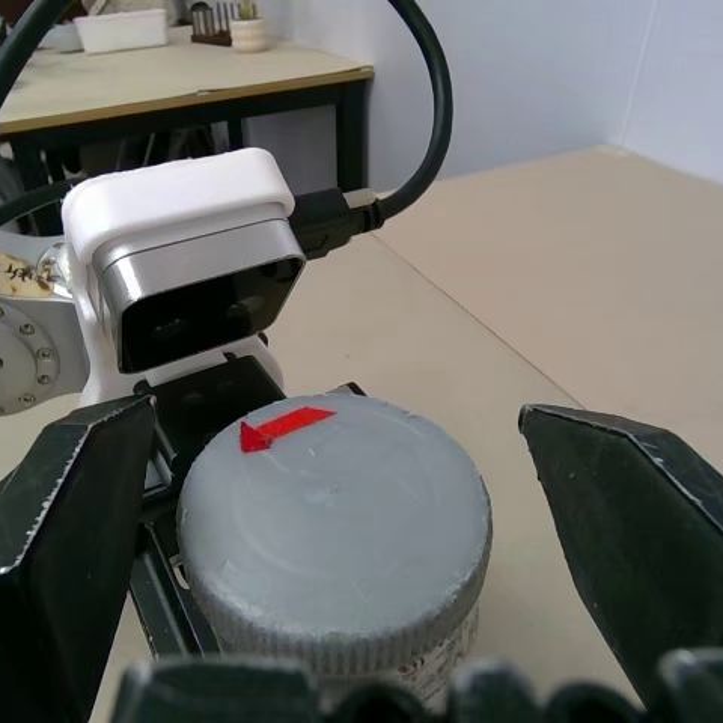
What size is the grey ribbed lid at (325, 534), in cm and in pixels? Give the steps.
Actual span ≈ 4.9 cm
Edges: (179, 534), (490, 534)
Span in pixels = 490 − 179 = 311 px
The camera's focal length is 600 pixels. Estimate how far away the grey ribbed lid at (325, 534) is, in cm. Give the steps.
Depth = focal length × actual span ÷ span in pixels = 600 × 4.9 ÷ 311 = 9.5 cm
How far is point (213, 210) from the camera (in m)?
0.120
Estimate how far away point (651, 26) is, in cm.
66.6
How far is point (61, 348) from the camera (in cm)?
21.5
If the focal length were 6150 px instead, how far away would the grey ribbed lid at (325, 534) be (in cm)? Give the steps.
Depth = focal length × actual span ÷ span in pixels = 6150 × 4.9 ÷ 311 = 96.9 cm
